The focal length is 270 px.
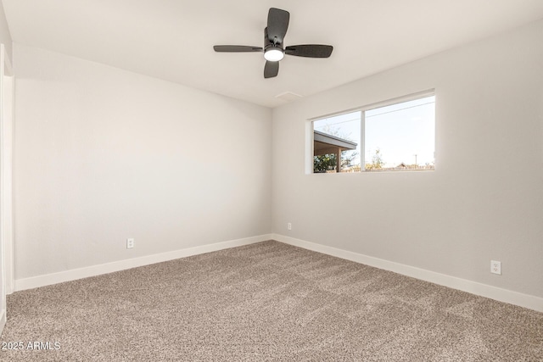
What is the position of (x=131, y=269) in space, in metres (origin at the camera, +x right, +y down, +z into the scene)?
(-1.72, 1.08, 3.33)

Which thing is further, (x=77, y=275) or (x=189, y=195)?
(x=189, y=195)

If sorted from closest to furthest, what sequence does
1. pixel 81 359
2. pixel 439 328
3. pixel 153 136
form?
pixel 81 359
pixel 439 328
pixel 153 136

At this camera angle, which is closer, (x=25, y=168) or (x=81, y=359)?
(x=81, y=359)

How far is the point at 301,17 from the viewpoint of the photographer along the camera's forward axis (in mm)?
2268

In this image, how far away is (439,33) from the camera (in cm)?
251

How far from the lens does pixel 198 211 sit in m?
4.05

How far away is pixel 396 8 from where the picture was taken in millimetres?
2154

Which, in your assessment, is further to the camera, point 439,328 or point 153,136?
point 153,136

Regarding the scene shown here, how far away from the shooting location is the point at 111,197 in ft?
10.7

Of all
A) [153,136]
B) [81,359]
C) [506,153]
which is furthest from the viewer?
[153,136]

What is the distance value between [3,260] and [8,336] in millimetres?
573

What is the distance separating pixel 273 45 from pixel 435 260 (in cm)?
271

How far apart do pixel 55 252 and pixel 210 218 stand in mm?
1886

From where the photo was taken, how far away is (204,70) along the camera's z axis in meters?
3.37

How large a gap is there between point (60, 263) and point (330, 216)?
333cm

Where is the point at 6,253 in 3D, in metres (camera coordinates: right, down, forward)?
(-2.41, 0.66, 2.48)

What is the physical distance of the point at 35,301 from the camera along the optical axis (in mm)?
2400

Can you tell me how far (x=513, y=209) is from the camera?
7.97 ft

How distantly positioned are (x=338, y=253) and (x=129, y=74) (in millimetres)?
3633

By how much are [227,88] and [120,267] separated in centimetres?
277

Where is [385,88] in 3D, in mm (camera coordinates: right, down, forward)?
(1398, -1133, 3340)

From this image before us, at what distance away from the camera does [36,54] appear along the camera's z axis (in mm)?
2799
